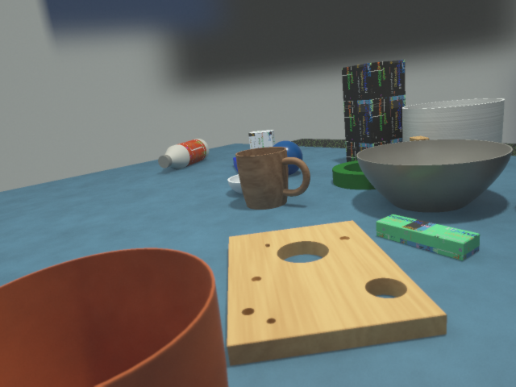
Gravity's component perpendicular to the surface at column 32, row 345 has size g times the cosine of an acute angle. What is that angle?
Approx. 88 degrees.
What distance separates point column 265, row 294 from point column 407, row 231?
Approx. 16.4 centimeters.
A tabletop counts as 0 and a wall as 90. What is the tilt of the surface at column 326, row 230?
Approx. 0 degrees.
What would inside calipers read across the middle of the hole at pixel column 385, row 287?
Approx. 2.8 centimeters.
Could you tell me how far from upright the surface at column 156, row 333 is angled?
Approx. 3 degrees.
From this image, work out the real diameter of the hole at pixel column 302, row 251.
Approx. 4.7 centimeters.
